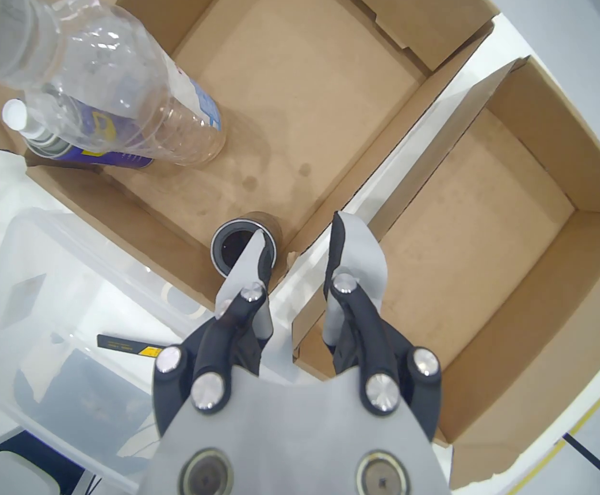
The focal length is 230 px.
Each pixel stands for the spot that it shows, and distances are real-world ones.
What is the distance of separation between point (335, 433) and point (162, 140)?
15.3 centimetres

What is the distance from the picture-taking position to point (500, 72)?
16.3 cm

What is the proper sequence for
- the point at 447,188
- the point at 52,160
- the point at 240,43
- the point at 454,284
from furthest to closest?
the point at 454,284
the point at 447,188
the point at 240,43
the point at 52,160

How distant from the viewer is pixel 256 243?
4.46 inches

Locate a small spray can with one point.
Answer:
(65, 148)

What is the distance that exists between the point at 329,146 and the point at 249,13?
5.60 inches

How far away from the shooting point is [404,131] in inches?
6.54

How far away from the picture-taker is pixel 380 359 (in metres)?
0.064

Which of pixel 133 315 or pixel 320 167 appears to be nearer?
pixel 320 167

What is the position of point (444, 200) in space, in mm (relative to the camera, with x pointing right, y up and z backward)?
(155, 50, -240)

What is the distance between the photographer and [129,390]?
0.897 feet

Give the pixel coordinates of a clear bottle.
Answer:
[113, 88]

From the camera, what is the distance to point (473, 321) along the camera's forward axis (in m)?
0.277

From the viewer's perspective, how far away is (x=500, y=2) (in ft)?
0.638

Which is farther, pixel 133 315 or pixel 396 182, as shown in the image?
pixel 133 315

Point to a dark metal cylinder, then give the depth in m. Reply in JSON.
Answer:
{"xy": [233, 247], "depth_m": 0.181}

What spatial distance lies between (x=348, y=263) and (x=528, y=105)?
248 millimetres

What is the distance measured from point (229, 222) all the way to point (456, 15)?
0.237m

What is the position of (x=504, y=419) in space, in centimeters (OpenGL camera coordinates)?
(24.5, -20.7, -25.8)

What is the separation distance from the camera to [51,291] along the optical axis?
0.244 m
